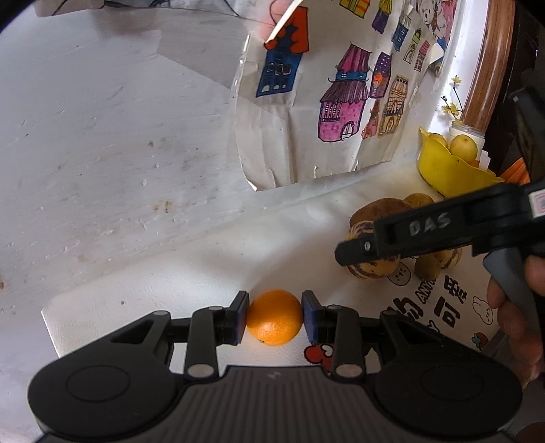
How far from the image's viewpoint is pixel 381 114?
0.296m

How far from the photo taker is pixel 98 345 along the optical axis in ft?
0.198

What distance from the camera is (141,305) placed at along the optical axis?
148 mm

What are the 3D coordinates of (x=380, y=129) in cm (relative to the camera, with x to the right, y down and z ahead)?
(15.1, -15.3, 31.6)

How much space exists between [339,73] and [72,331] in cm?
30.2

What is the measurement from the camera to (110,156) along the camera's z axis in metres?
0.124

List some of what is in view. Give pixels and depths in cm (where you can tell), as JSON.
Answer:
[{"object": "striped fruit", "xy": [371, 266]}, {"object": "white cloth", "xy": [204, 273], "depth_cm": 18.2}]

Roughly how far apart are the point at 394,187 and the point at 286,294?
0.344 meters

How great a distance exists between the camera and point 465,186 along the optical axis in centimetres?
37.7

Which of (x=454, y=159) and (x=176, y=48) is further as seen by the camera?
(x=454, y=159)

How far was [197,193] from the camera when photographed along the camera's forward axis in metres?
0.190

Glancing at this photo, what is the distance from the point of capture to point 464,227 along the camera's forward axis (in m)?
0.090

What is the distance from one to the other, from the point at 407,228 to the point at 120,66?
0.173 m

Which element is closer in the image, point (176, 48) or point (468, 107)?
point (176, 48)

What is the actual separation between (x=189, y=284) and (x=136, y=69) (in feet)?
0.478

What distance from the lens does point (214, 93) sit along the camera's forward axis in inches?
5.78

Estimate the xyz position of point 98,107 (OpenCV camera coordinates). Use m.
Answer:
(-0.097, -0.071, 0.101)

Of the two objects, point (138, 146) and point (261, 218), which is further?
point (261, 218)
